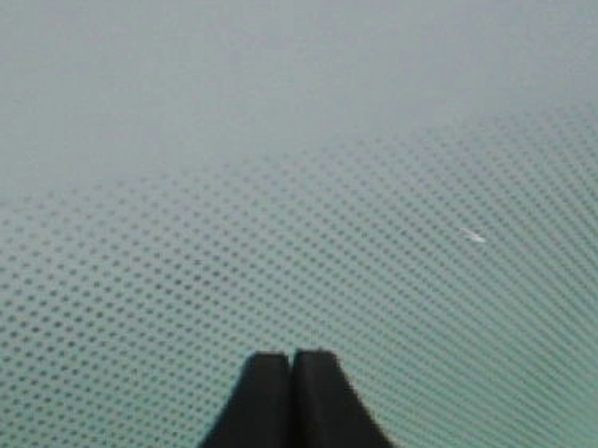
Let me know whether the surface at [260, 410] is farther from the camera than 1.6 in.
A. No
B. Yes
B
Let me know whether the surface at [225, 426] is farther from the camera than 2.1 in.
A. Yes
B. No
A
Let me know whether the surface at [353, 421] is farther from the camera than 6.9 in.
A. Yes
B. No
B
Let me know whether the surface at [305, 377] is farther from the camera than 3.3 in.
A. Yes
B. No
A
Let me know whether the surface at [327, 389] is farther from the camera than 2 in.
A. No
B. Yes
B
